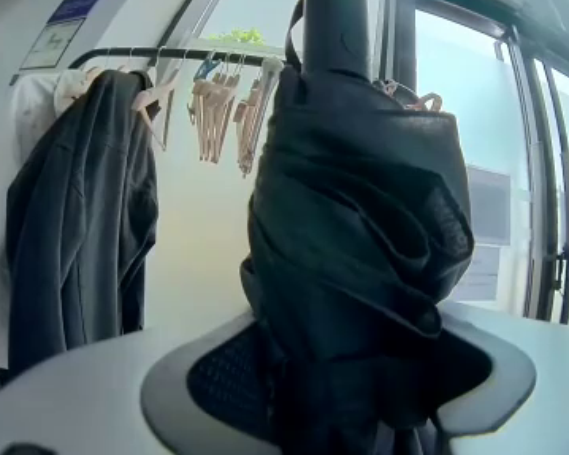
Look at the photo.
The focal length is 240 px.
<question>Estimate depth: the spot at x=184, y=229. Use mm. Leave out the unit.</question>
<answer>806</answer>
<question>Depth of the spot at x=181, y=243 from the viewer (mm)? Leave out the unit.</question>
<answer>804</answer>
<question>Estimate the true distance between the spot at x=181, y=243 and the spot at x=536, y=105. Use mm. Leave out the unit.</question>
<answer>1574</answer>
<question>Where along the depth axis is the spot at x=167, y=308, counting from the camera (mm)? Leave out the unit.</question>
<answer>800</answer>
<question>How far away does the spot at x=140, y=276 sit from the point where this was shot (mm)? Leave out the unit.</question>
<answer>678</answer>
